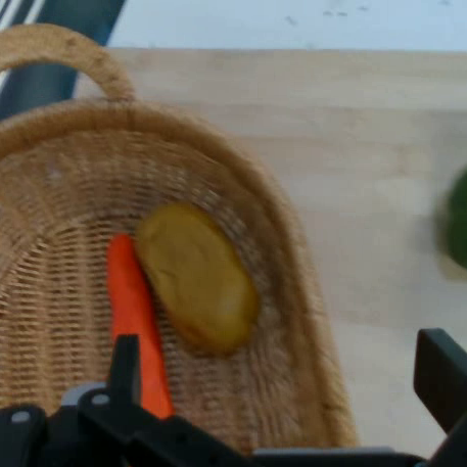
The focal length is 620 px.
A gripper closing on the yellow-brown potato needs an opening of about 4.8 cm.
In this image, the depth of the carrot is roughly 35.3 cm.
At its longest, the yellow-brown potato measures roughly 9.0 cm.
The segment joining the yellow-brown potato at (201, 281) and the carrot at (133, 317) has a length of 4.9 cm.
